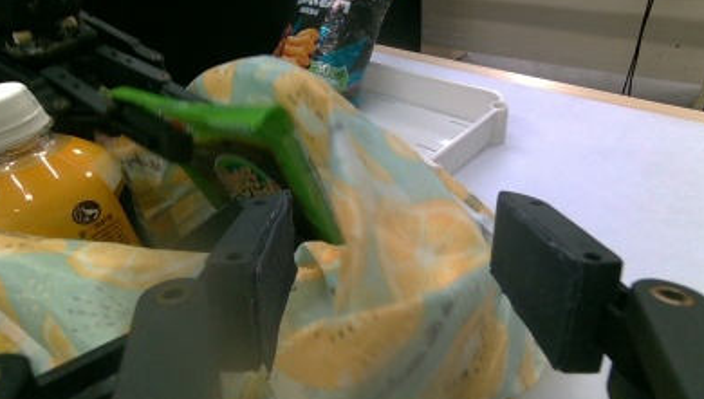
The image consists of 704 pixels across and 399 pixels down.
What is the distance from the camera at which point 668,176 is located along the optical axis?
29.2cm

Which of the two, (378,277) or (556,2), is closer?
(378,277)

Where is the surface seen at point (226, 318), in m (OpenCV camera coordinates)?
(-0.022, 0.021, 0.068)

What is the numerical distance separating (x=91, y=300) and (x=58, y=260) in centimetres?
3.1

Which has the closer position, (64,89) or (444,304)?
(444,304)

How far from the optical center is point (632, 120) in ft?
1.163

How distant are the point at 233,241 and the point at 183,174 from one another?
184 mm

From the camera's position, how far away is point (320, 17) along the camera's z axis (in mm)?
412

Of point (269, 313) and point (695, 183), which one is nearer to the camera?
point (269, 313)

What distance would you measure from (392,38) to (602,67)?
0.737 metres

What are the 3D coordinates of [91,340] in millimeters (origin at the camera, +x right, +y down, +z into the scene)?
(-87, 47, 133)

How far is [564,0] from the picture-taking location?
131.0cm

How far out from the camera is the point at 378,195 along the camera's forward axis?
0.147 metres

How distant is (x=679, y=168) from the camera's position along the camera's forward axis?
29.6 cm

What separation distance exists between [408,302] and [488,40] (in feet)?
5.582

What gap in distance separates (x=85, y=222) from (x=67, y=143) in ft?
0.129

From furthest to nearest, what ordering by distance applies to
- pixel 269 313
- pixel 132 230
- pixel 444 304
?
pixel 132 230 > pixel 444 304 > pixel 269 313

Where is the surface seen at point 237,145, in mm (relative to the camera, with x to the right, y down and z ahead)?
(-55, -26, 191)

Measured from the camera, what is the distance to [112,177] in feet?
0.625

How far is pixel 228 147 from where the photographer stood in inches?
7.79

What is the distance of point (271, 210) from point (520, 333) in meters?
0.120

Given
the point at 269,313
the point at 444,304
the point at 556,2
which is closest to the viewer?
the point at 269,313

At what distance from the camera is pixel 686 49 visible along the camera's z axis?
3.813 ft
